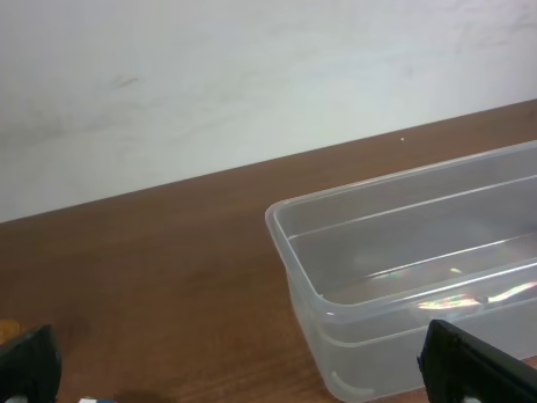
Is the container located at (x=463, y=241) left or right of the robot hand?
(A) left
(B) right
(B)
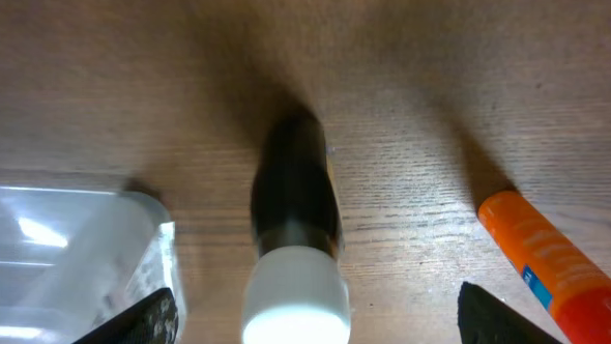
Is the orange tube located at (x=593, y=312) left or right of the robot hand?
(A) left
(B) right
(B)
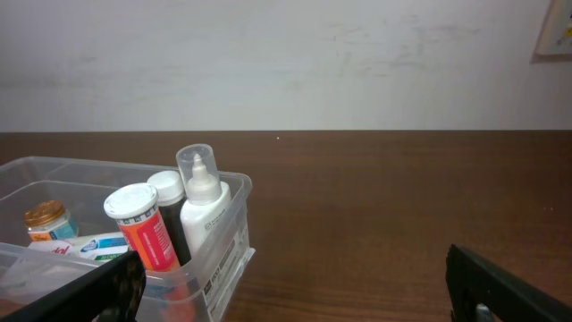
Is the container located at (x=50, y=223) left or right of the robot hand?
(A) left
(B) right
(A)
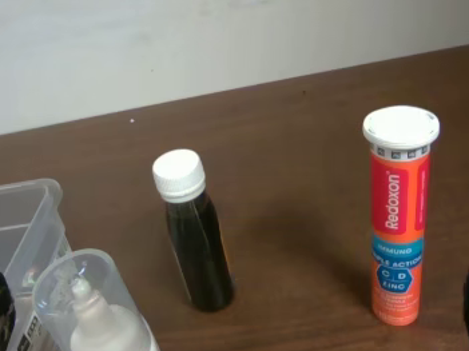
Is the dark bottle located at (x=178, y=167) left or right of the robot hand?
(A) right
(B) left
(B)
